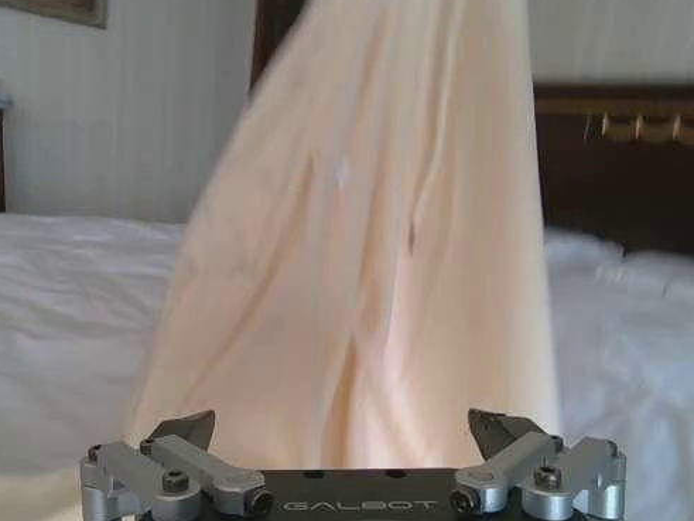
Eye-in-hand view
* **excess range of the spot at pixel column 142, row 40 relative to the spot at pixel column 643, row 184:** 1.53m
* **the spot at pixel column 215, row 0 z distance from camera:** 3.60m
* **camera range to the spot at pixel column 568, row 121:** 2.03m
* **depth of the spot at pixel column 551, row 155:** 2.08m
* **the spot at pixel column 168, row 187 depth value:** 3.68m
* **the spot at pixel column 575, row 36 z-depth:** 2.05m
